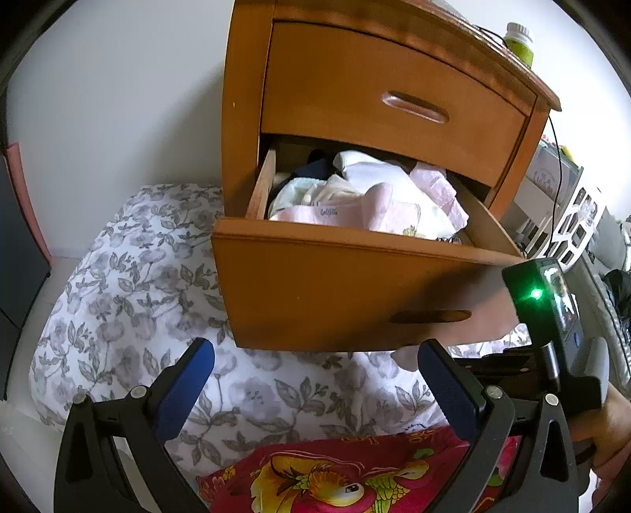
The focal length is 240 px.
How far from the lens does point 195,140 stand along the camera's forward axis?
572 millimetres

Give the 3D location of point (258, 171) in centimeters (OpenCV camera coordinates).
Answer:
(-7.4, -13.2, 29.5)

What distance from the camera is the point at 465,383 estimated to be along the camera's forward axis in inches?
2.78

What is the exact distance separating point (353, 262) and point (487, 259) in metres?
0.114

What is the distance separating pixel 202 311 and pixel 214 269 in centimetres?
9.5

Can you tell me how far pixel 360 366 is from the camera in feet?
1.182

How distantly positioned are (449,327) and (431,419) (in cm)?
20.2

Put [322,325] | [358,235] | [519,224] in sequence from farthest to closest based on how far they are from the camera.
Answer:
[519,224], [322,325], [358,235]

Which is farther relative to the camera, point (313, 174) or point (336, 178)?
point (313, 174)

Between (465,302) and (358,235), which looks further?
(465,302)

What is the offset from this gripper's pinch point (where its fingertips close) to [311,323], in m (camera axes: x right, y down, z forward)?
(-0.002, 0.009, 0.069)

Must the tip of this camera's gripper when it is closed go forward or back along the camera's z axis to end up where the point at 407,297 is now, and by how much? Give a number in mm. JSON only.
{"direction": "forward", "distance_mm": 49}

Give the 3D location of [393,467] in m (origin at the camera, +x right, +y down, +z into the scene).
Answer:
(0.086, 0.215, 0.190)

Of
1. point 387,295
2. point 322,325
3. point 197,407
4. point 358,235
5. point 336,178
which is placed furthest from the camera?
point 197,407

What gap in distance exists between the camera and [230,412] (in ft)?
0.919

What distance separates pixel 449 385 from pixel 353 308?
0.111 m

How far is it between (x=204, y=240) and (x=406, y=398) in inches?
19.74

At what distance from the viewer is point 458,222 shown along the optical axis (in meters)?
0.318

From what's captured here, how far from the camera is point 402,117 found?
0.800 ft

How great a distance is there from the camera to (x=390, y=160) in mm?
333

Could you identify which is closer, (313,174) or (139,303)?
(313,174)

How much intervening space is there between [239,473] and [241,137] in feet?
1.243

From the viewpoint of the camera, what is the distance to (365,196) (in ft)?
0.653

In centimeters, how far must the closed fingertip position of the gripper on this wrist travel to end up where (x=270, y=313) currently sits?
6.5

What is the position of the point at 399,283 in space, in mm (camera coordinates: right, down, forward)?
(61, 9, 166)

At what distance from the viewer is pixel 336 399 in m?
0.319

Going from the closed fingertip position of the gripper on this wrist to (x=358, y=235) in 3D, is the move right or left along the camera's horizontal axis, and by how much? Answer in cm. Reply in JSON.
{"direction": "right", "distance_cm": 2.7}
